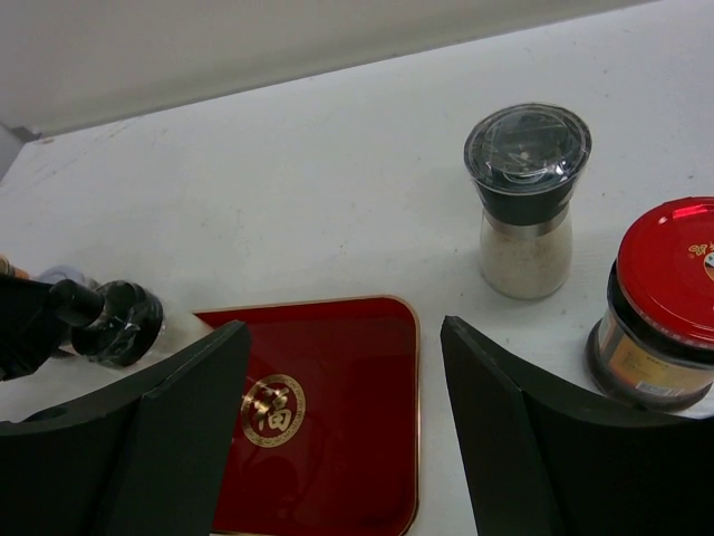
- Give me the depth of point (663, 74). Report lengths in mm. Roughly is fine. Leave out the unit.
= 378
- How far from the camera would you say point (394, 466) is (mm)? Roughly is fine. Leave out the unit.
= 292
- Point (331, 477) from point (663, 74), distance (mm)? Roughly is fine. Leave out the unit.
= 431
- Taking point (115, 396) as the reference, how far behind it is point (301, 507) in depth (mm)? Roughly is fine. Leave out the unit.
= 215
